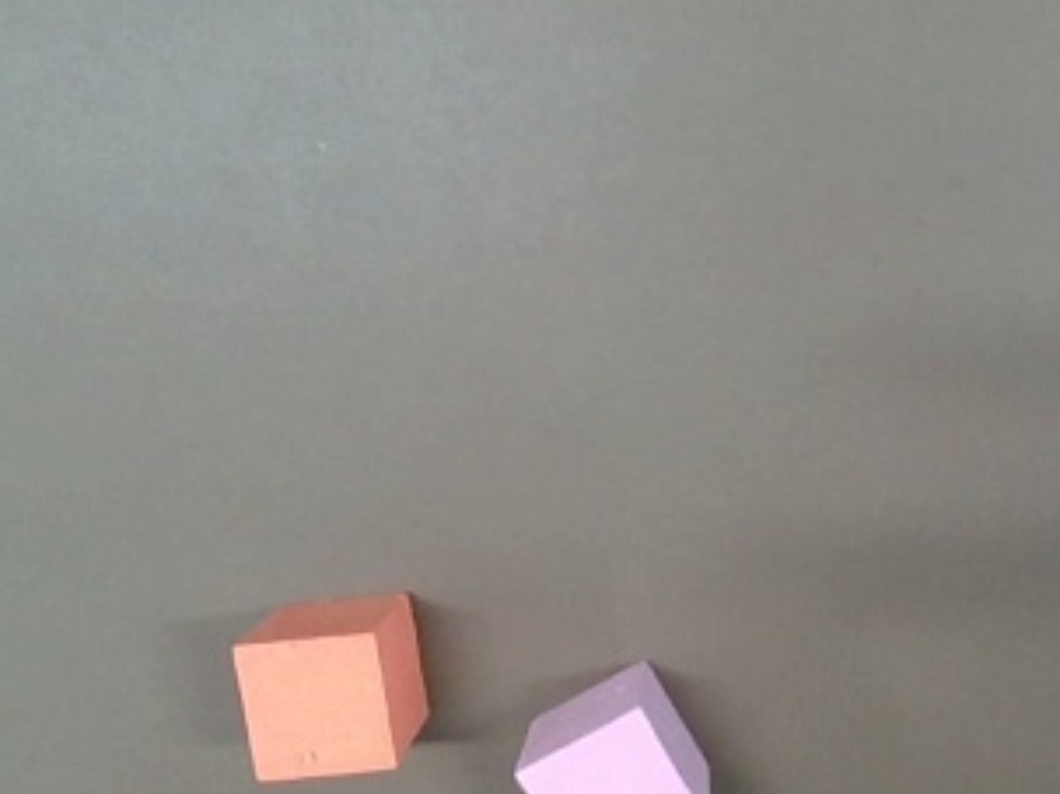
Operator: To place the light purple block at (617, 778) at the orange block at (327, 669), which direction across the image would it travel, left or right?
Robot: left
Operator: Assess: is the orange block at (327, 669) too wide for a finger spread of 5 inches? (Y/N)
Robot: N
